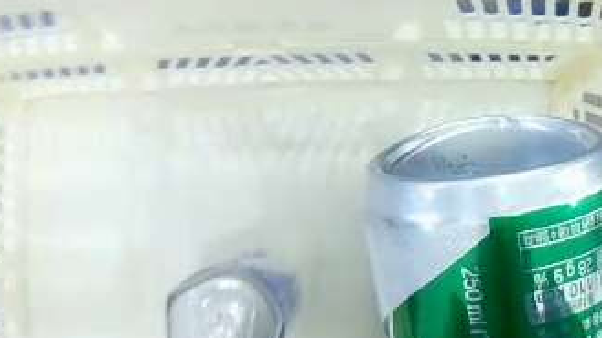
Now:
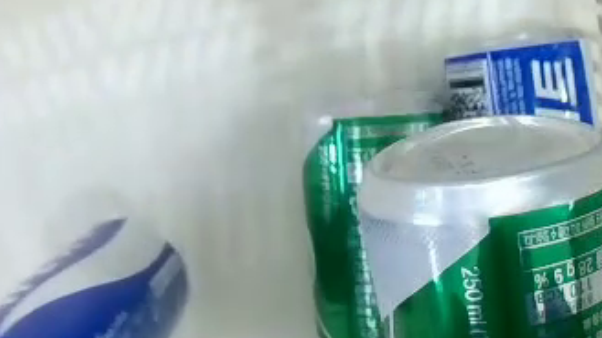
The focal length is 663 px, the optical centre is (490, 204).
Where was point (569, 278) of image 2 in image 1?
moved
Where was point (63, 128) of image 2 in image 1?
[231, 186]
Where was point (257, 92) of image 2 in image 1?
[363, 187]
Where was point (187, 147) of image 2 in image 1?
[313, 213]
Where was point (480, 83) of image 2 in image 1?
hidden
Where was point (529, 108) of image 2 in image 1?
hidden
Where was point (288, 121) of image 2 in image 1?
hidden
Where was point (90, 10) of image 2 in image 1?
[263, 116]
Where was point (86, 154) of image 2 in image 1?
[245, 205]
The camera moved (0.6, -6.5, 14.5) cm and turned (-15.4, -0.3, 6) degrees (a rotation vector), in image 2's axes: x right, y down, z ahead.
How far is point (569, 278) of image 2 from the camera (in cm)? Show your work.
Same point in image 1: it moved, so can't triangulate
Depth ≈ 10.8 cm
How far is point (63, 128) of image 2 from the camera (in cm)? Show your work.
Same point in image 1: (231, 186)
Lens distortion: too large to triangulate
Depth ≈ 21.8 cm
